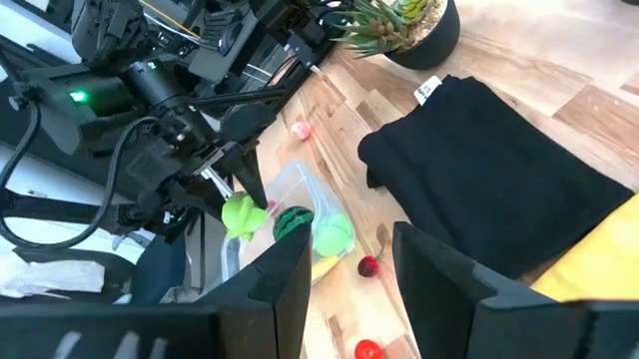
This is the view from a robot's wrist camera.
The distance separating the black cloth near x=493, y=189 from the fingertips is 22.5 cm.
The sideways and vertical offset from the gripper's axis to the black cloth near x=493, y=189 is 13.8 cm right and 5.3 cm down.
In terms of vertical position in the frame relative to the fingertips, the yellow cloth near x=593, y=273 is further down.
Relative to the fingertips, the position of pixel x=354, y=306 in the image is lower.
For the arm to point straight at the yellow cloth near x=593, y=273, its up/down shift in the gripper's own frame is 7.8 cm down.
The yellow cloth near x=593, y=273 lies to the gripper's right.
